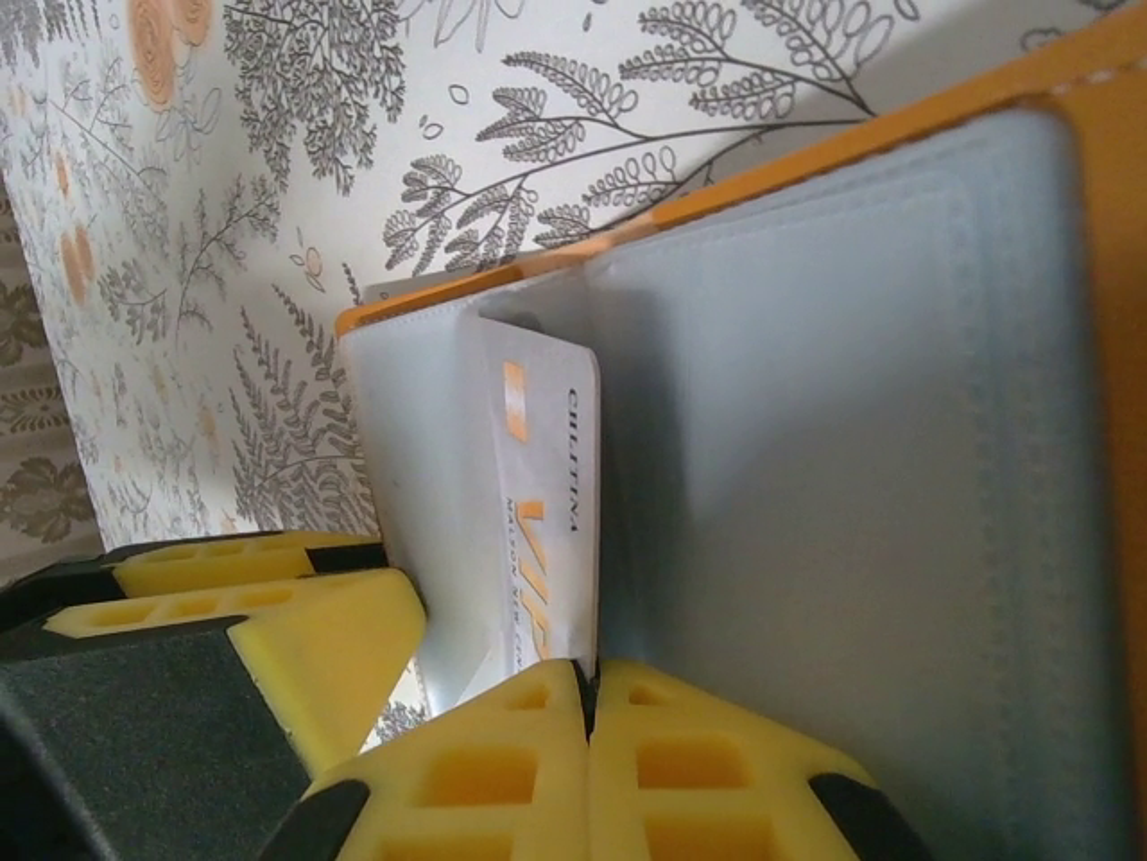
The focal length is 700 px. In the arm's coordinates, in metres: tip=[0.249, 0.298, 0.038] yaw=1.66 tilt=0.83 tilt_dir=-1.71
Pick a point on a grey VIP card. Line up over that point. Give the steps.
Grey VIP card: at (547, 521)
Where the gripper would land: (655, 654)
Error right in the picture: about -0.012 m
Error up in the picture: about 0.021 m
Picture right, in the arm's axes = (cos(yaw), sin(yaw)) = (cos(1.66), sin(1.66)) = (-0.089, 0.996)
Picture up, in the arm's axes = (-sin(yaw), cos(yaw)) = (-0.996, -0.089)
Move = error right * picture right + error up * picture up = -0.012 * (-0.089, 0.996) + 0.021 * (-0.996, -0.089) = (-0.020, -0.014) m
New position = tip + move = (0.249, 0.298) + (-0.020, -0.014) = (0.229, 0.284) m
Distance to move = sqrt((-0.020)^2 + (-0.014)^2) = 0.024 m
Lined up to begin with (within 0.02 m)? 0.024 >= 0.02, so no
